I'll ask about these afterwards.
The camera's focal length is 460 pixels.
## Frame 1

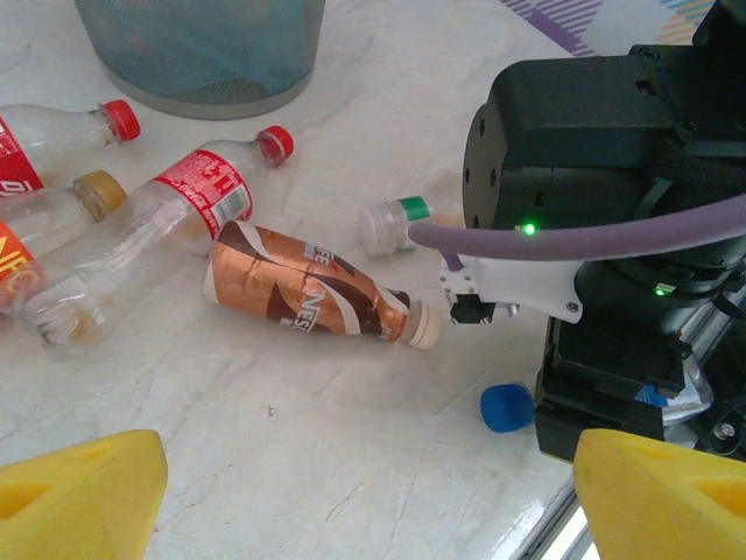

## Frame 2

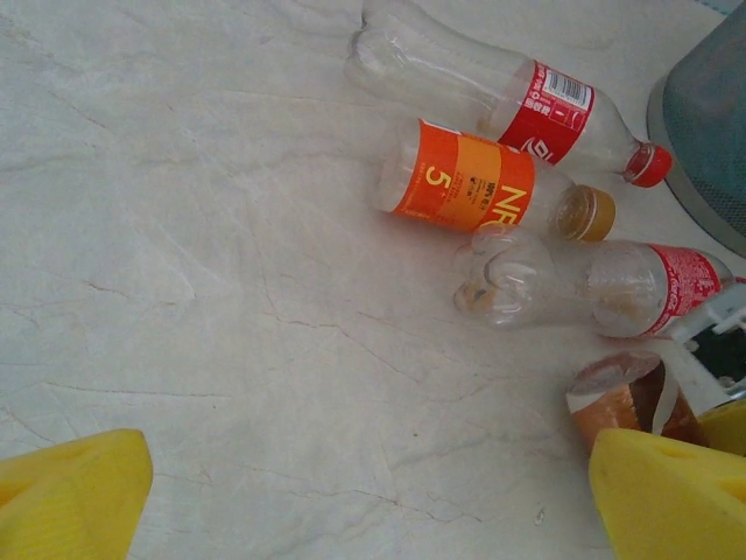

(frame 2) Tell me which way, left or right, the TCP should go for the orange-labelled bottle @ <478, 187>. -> The side of the gripper that the orange-labelled bottle @ <478, 187> is on is the right.
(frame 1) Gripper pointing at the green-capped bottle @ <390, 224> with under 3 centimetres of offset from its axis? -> No.
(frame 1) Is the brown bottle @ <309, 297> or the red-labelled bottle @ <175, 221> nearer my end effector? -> The fingertips lie closer to one of the brown bottle @ <309, 297> and the red-labelled bottle @ <175, 221>: the brown bottle.
